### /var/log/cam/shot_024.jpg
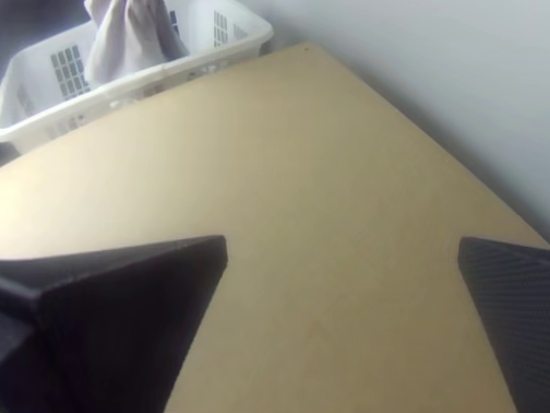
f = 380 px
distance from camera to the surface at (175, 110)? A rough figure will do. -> Around 55 cm
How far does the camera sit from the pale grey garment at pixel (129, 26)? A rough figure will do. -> Around 54 cm
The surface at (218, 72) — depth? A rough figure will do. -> Around 60 cm
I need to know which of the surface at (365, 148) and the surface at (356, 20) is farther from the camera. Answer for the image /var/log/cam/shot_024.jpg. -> The surface at (356, 20)
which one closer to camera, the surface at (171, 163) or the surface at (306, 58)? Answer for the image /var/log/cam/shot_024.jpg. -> The surface at (171, 163)
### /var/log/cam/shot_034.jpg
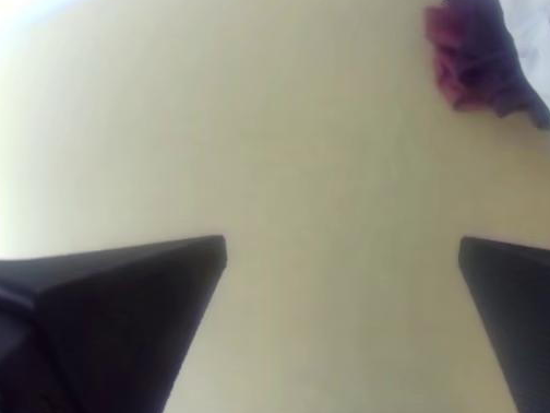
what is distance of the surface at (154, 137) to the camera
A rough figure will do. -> Around 35 cm
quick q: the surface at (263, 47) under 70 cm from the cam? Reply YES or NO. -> YES
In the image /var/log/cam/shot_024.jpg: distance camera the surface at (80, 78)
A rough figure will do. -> Around 83 cm
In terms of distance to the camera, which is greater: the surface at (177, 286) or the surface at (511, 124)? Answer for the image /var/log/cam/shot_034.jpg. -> The surface at (511, 124)
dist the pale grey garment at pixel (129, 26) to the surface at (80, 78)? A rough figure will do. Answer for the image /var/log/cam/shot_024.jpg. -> Around 40 cm
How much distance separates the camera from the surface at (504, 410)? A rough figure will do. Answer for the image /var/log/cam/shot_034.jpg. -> Around 19 cm
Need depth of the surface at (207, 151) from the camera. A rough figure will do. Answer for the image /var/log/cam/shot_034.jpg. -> Around 33 cm
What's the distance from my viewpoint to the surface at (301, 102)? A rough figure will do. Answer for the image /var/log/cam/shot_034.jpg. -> Around 31 cm
